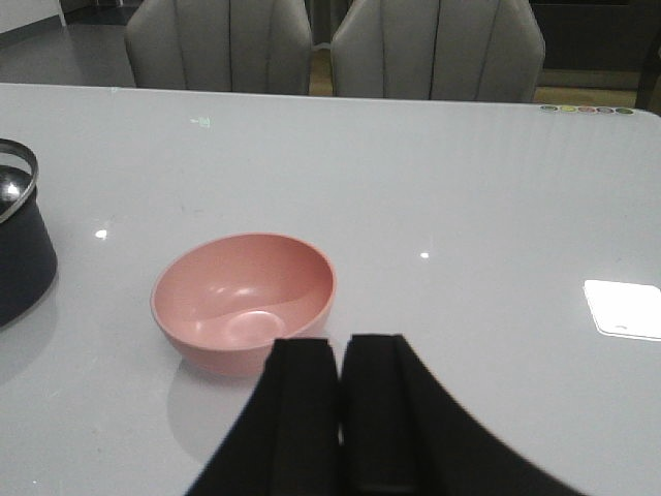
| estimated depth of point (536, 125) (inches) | 30.0 |
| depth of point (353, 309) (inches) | 17.1 |
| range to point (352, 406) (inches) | 3.7 |
